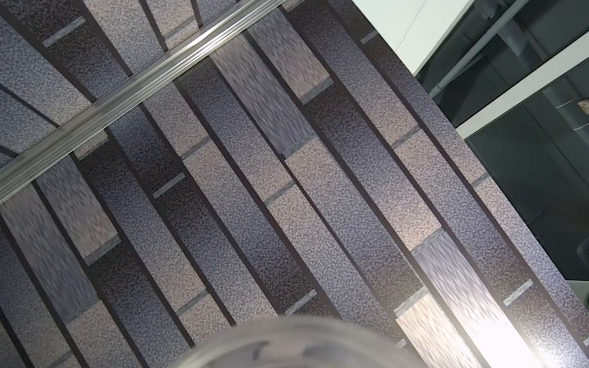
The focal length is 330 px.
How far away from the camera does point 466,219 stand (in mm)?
672

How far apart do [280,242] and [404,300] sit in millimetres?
255

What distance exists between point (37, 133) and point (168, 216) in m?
0.281

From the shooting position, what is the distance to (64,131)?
2.051ft

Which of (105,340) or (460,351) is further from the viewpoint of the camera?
(460,351)

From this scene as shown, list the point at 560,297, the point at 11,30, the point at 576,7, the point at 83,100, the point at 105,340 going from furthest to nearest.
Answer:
1. the point at 576,7
2. the point at 560,297
3. the point at 83,100
4. the point at 105,340
5. the point at 11,30

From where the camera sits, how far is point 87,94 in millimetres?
615

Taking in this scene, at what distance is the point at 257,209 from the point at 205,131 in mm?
182

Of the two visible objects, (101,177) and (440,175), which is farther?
(440,175)

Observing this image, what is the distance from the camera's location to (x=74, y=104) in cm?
61.1

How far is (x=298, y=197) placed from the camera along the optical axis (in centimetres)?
65.4

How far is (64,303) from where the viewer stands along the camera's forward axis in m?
0.576

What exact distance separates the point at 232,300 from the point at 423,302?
0.360 metres

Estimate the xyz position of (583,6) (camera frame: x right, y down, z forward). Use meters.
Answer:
(1.355, -0.768, 1.810)

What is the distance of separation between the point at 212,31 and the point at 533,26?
2.050 m

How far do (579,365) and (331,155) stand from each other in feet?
1.947

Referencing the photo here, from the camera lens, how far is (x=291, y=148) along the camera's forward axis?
0.675 meters

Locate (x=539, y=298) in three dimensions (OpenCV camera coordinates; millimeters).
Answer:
(464, 210, 655)

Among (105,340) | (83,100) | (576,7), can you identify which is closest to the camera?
(105,340)

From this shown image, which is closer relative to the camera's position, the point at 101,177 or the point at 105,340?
the point at 105,340

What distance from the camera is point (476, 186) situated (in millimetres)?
688

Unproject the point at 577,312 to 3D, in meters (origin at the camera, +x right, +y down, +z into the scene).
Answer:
(0.535, 0.234, 0.657)

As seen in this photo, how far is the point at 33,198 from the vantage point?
61.7cm
